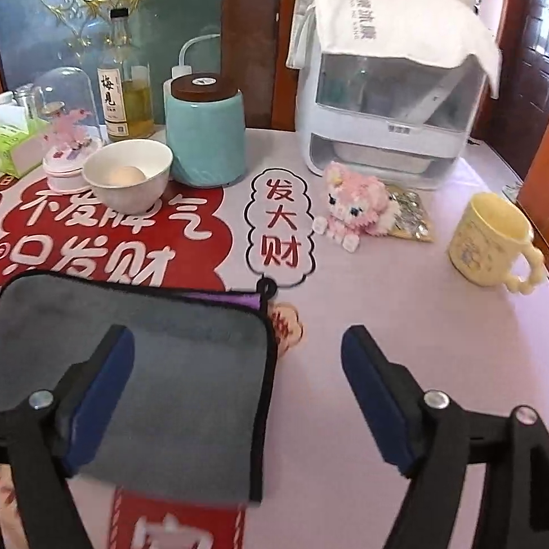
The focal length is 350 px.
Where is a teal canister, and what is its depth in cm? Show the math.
Location: (205, 135)
Endpoints: (166, 131), (245, 127)
Size in the image = sqrt((245 - 166)^2 + (131 - 127)^2) = 79 px
True size ≈ 10.2 cm
Distance = focal length * true size / size in the image = 350 * 10.2 / 79 = 45.2 cm
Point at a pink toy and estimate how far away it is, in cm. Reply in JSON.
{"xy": [355, 202], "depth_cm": 35.8}
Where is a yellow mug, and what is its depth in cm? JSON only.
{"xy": [490, 239], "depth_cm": 30.3}
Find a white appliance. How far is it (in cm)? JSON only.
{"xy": [388, 98], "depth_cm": 39.6}
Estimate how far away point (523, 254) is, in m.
0.295
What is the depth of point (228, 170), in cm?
45.4
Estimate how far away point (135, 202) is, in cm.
39.7
